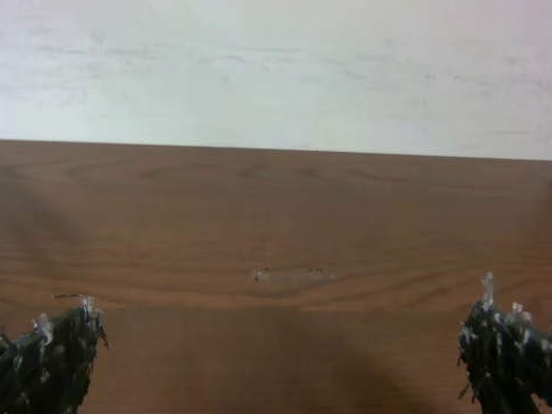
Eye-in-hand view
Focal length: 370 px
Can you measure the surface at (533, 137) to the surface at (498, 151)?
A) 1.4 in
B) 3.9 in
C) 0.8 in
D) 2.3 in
D) 2.3 in
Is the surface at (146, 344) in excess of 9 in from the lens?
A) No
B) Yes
B) Yes
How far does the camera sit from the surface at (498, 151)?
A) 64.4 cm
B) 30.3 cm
A) 64.4 cm
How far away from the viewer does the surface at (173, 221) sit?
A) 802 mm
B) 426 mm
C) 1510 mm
B) 426 mm
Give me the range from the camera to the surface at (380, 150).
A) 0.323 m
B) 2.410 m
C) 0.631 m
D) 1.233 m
C) 0.631 m
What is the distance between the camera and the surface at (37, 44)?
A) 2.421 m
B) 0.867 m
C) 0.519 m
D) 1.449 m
C) 0.519 m
